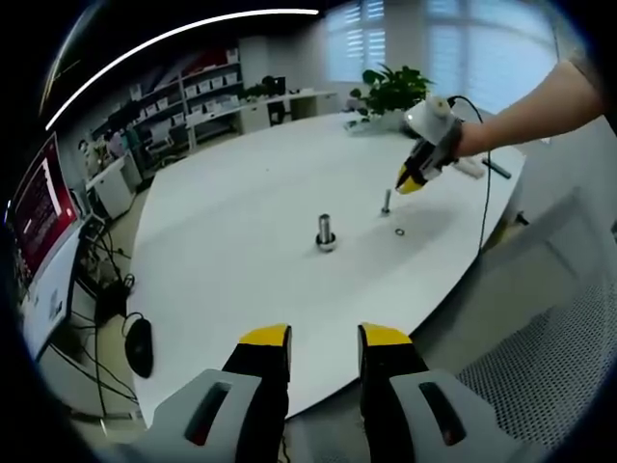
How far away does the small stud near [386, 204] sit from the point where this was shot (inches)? Estimated at 16.5 inches.
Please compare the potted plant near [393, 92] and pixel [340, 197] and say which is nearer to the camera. The nearer one is pixel [340, 197].
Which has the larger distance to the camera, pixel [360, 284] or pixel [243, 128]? My answer is pixel [243, 128].
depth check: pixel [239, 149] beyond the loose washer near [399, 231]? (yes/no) yes
